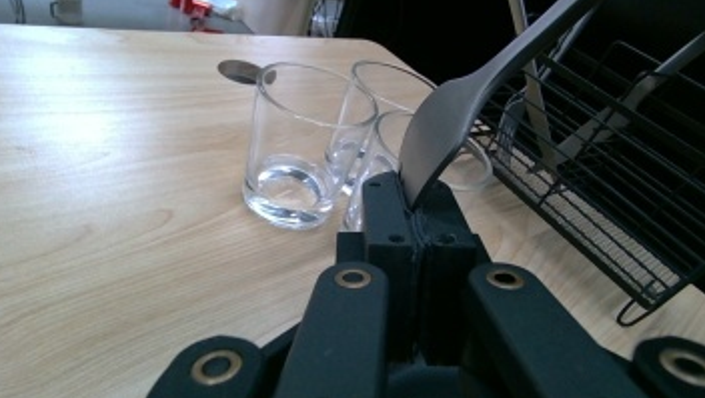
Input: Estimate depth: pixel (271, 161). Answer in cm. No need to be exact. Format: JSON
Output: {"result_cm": 25}
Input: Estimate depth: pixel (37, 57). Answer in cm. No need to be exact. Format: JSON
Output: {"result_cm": 34}
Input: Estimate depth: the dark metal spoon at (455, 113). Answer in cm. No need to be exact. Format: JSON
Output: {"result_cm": 9}
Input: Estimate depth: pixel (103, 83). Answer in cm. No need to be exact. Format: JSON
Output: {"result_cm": 34}
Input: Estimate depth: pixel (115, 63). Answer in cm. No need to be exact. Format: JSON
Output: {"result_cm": 37}
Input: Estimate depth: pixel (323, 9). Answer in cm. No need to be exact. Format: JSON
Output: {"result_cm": 194}
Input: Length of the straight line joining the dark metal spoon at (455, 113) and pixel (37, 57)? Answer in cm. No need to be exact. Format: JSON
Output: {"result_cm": 37}
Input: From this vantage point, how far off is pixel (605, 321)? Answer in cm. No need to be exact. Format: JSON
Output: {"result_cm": 32}
